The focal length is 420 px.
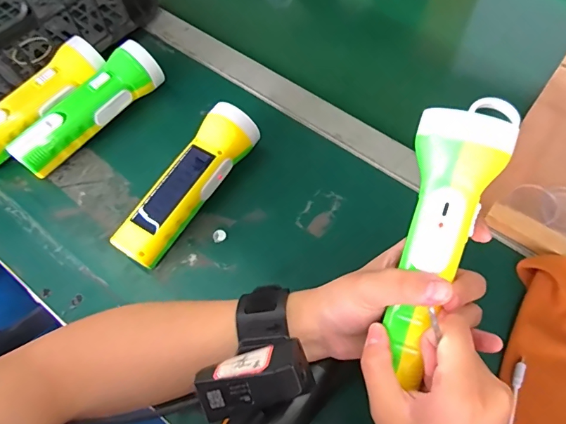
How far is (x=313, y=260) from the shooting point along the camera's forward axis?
386 millimetres

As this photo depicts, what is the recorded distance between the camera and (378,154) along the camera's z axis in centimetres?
43.3

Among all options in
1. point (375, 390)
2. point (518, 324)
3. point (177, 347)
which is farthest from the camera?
point (518, 324)

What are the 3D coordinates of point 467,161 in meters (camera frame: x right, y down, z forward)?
(0.098, -0.026, 0.218)

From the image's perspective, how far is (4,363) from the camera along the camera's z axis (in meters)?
0.29

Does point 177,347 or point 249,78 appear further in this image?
point 249,78

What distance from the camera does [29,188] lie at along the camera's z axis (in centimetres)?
44.3

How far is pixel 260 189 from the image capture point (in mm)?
426

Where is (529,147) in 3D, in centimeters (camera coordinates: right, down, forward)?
(25.7, -6.7, 42.7)

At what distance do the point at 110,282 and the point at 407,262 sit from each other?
0.27 meters

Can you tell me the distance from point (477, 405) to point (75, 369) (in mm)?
246

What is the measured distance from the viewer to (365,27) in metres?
1.04

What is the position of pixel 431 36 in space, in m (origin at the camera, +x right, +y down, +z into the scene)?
(0.320, -0.377, 0.902)

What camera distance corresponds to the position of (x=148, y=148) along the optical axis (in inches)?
18.05

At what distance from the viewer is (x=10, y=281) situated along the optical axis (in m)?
1.17

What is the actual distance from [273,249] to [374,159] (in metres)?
0.14

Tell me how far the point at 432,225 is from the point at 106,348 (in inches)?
8.95

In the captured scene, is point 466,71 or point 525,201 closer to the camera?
point 525,201

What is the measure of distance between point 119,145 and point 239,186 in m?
0.14

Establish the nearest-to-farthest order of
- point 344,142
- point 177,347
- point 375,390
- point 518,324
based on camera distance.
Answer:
point 375,390, point 177,347, point 518,324, point 344,142

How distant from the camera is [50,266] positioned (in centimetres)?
39.8

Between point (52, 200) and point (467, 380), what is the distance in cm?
40.8
